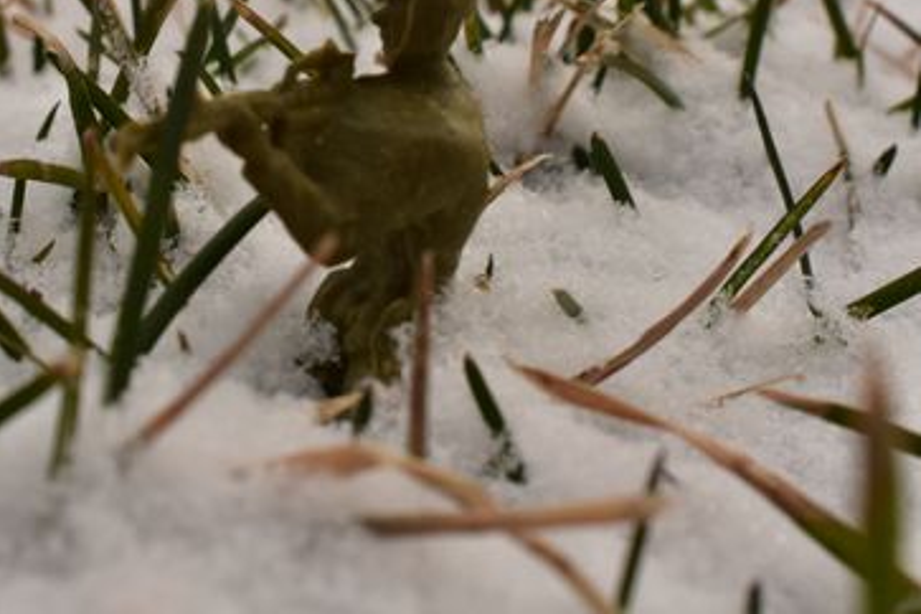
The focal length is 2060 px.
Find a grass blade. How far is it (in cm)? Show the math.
Location: (737, 465)
Endpoints: (518, 369), (914, 582)
Span in pixels = sqrt((914 - 518)^2 + (582 - 369)^2) = 450 px
Physical span ≈ 3.1 cm
Depth = focal length * physical span / span in pixels = 2060 * 3.1 / 450 = 14.2 cm
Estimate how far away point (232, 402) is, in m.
0.151
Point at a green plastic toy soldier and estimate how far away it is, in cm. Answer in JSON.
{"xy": [371, 145], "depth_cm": 15.1}
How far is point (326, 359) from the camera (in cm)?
16.2
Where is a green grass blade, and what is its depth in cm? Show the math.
Location: (153, 219)
Endpoints: (112, 402), (199, 26)
Span in pixels = sqrt((199 - 112)^2 + (402 - 26)^2) = 386 px
Physical span ≈ 2.7 cm
Depth = focal length * physical span / span in pixels = 2060 * 2.7 / 386 = 14.4 cm
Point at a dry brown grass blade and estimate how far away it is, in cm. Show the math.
Location: (516, 518)
Endpoints: (366, 526), (660, 508)
Span in pixels = sqrt((660 - 366)^2 + (526 - 508)^2) = 295 px
Physical span ≈ 1.9 cm
Depth = focal length * physical span / span in pixels = 2060 * 1.9 / 295 = 13.3 cm
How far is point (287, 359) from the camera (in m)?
0.164
